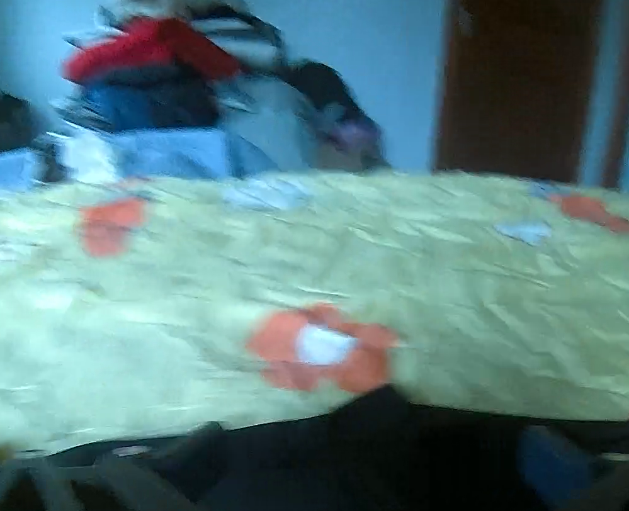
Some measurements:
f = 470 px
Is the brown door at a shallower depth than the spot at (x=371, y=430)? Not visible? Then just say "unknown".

no

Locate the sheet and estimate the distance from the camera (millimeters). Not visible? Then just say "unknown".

(x=451, y=285), 358 millimetres

